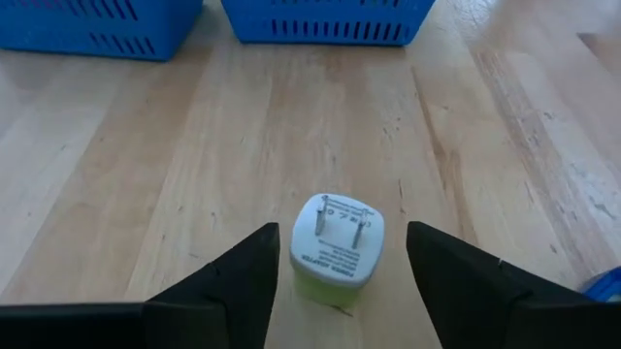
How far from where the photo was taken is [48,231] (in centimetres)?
13.7

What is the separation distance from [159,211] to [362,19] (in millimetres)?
171

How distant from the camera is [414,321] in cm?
12.0

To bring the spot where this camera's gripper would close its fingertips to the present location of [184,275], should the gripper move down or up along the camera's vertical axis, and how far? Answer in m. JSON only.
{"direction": "down", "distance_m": 0.021}

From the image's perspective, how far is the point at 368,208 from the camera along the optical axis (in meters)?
0.109

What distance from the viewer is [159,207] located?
0.146 metres

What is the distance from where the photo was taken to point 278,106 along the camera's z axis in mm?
188

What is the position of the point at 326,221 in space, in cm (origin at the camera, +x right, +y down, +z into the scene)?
(0.4, 1.5, 10.6)

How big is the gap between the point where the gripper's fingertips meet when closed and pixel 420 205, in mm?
59

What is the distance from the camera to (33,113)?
179 millimetres

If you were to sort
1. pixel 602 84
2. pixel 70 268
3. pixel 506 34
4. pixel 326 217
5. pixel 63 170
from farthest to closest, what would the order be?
1. pixel 506 34
2. pixel 602 84
3. pixel 63 170
4. pixel 70 268
5. pixel 326 217

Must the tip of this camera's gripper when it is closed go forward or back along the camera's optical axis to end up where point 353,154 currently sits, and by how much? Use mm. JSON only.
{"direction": "forward", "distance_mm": 58}

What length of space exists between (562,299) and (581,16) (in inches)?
12.43

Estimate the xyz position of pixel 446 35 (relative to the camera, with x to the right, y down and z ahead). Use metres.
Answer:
(0.103, -0.110, 0.240)

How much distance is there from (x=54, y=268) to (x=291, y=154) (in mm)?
114

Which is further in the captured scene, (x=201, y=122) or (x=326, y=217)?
(x=201, y=122)

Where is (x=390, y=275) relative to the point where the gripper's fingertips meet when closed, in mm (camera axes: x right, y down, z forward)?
(22, 22, 21)

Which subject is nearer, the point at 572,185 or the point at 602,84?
the point at 572,185

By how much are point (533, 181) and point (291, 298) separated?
135 millimetres

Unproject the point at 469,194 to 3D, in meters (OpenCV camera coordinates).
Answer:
(0.077, 0.008, 0.155)

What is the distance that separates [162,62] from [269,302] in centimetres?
18.7

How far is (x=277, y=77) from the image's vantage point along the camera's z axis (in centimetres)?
20.4

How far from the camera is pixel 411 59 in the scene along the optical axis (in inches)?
8.67

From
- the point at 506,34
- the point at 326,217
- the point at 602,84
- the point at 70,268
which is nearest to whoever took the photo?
the point at 326,217

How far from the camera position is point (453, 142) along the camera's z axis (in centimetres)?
17.5

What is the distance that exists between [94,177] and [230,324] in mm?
134

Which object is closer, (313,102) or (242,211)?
(242,211)
